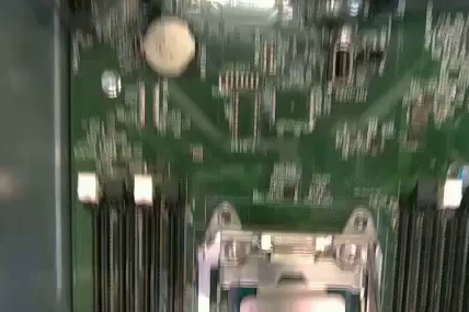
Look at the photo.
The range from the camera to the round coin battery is 17.5 centimeters.
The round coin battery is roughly 2.3 centimeters across.
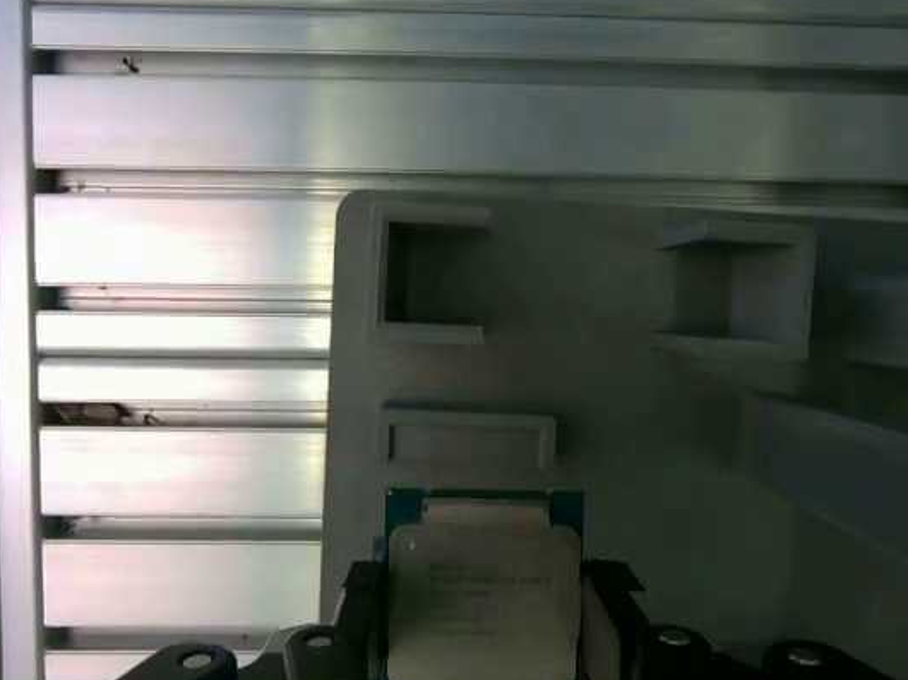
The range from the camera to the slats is 23.1 centimeters.
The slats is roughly 2.9 centimeters across.
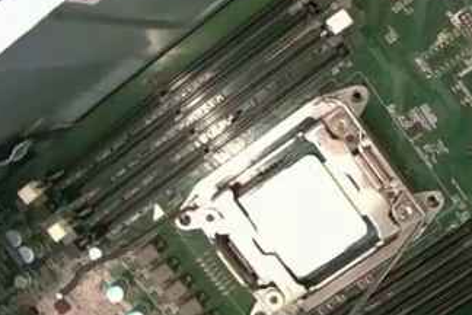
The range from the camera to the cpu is 24.9 centimeters.
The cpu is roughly 4.3 centimeters across.
